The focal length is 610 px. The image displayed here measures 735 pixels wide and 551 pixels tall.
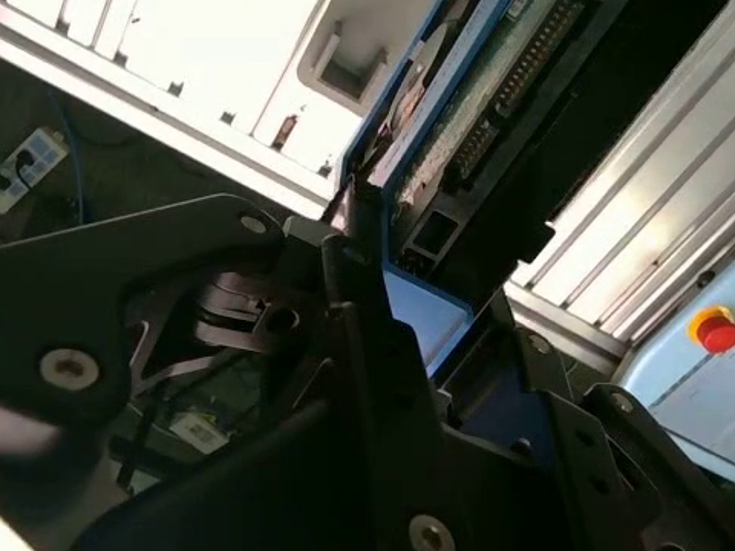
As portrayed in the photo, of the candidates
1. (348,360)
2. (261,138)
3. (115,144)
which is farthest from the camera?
(115,144)

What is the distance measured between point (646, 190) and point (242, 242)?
0.441 metres

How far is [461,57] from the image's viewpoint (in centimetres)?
13.8

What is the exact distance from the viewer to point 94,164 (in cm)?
131.9

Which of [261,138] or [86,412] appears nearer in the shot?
[86,412]

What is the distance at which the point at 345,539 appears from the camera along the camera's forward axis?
0.226 ft

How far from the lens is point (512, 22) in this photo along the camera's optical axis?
124mm

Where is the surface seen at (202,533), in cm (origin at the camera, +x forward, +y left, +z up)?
(6.3, 1.7, -2.7)

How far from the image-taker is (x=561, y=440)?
94 millimetres

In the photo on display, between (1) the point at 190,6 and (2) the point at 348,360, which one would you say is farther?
(1) the point at 190,6

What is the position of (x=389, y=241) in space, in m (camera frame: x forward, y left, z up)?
(0.134, -0.005, 0.008)

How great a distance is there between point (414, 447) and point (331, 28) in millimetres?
373

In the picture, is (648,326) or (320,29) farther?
(648,326)

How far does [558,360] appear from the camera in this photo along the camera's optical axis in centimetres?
12.7

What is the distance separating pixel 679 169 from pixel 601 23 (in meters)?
0.407

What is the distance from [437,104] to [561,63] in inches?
1.42

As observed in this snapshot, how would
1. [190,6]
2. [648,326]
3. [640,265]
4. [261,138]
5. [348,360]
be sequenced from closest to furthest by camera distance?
[348,360], [190,6], [261,138], [640,265], [648,326]

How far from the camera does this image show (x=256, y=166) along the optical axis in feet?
1.515

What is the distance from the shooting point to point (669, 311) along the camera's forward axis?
1.740 feet

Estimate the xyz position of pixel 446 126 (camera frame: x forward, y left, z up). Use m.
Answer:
(0.136, -0.018, 0.033)

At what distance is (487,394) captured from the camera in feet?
0.413

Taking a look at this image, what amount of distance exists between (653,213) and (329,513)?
47.9 cm

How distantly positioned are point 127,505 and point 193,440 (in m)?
1.813
